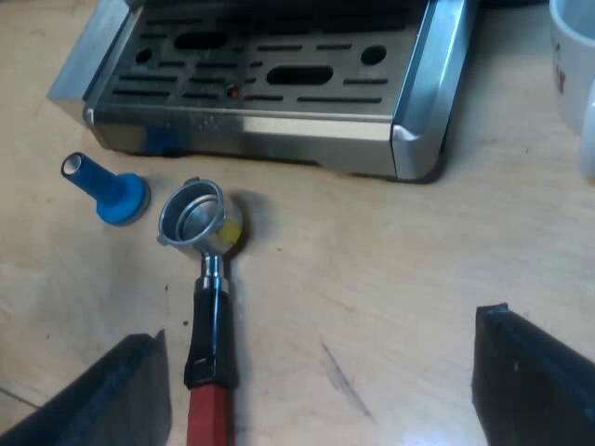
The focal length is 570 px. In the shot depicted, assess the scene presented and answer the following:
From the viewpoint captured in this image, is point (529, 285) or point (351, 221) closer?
point (529, 285)

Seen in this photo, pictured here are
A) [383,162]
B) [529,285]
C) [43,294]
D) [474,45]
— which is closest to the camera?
[529,285]

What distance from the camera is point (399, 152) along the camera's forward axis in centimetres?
38.5

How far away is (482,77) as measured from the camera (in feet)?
1.432

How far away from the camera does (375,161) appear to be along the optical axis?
1.319 ft

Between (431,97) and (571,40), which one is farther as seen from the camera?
(431,97)

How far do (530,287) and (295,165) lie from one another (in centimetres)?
20.7

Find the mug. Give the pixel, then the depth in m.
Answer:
[576,65], 0.328 m

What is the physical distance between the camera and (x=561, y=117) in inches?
15.70

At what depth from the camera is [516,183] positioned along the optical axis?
1.280 feet

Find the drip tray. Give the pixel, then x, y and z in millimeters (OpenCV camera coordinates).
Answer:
(270,88), at (-28, -111, 437)

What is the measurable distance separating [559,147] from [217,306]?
0.264 metres

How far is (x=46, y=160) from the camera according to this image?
59.9cm

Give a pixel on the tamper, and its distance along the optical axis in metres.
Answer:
[107, 190], 0.490 metres

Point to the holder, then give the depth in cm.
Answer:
(209, 316), 41.1 cm

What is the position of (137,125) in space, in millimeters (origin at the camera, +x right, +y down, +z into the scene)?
(-144, -92, 488)

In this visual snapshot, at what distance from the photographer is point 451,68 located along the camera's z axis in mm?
395

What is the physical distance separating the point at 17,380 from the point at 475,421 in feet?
1.230

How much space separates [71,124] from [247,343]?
0.342m

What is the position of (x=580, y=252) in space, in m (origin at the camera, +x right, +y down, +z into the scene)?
(0.170, 0.012, 0.355)

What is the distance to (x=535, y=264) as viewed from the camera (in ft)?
1.189
